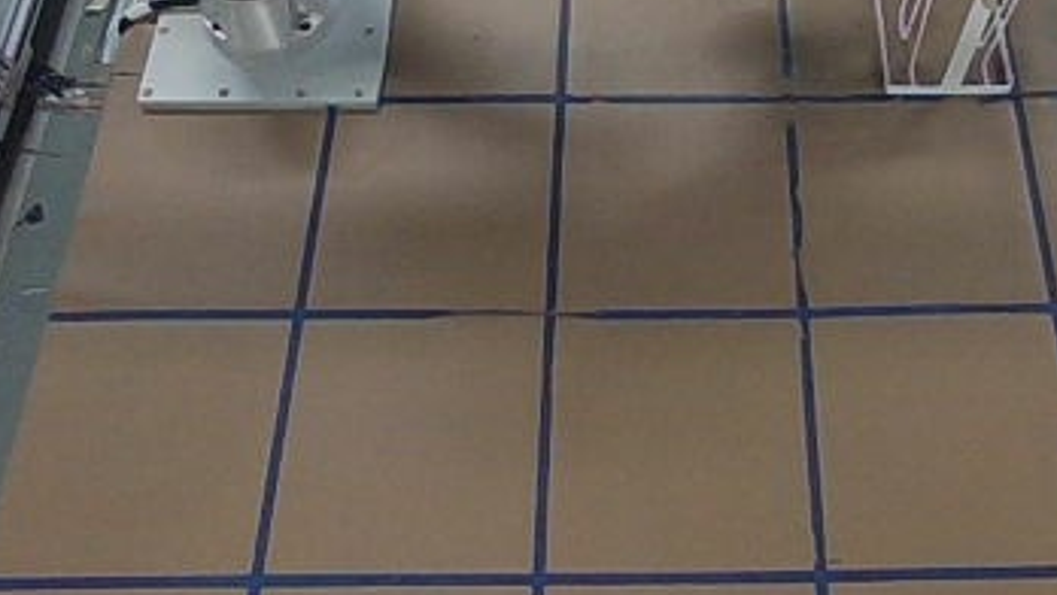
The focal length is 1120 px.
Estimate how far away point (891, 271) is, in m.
1.081
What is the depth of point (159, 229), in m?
1.111
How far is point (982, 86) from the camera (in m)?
1.180
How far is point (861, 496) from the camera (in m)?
0.976
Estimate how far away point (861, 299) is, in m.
1.066
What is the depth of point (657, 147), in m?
1.152
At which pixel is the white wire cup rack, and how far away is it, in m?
(937, 34), 1.206 m
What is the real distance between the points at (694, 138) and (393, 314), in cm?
34.6
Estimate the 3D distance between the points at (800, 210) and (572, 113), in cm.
25.8
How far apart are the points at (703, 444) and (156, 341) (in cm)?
52.1
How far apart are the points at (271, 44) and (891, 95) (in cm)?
65.4
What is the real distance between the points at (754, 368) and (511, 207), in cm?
28.9
